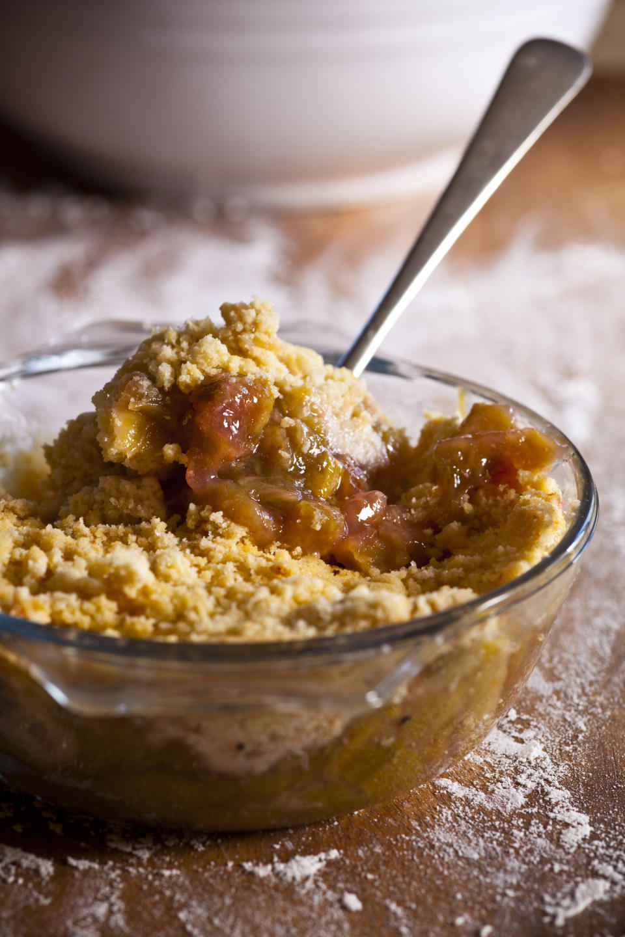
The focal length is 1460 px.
the metal spoon seen at (482,172) distance from lens ... 39.0 centimeters.
